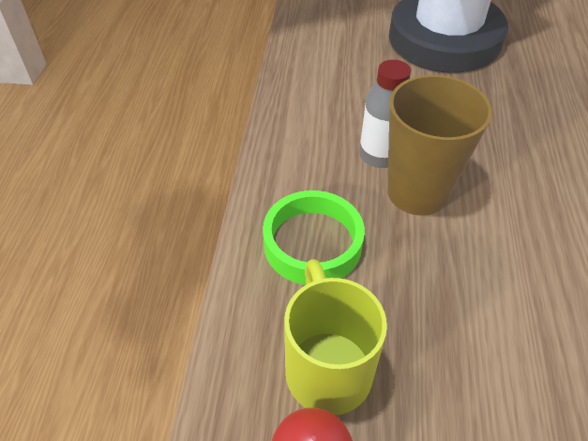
the bottle @ <379, 113> z-depth: 533 millimetres
the spot at <396, 160> depth (from camera): 505 millimetres
the spot at <459, 83> camera distance: 501 millimetres
the cup @ <426, 156> distance from lens: 473 millimetres
the mug @ <332, 337> distance from lens: 459 millimetres
the spot at <336, 56> distance to camera: 710 millimetres
the spot at <344, 263>/the spot at <482, 159> farther from lens: the spot at <482, 159>
